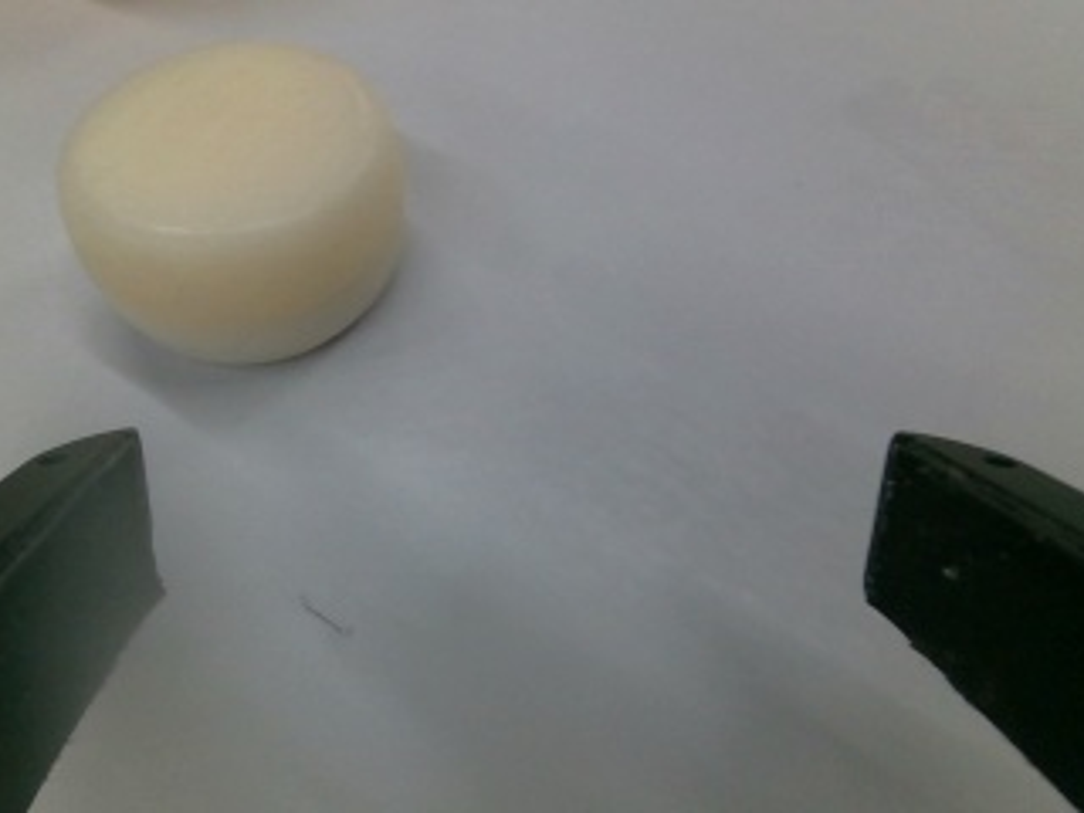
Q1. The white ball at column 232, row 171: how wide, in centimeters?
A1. It's about 6.3 centimeters across.

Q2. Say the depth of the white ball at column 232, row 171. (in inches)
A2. Close to 5.3 inches.

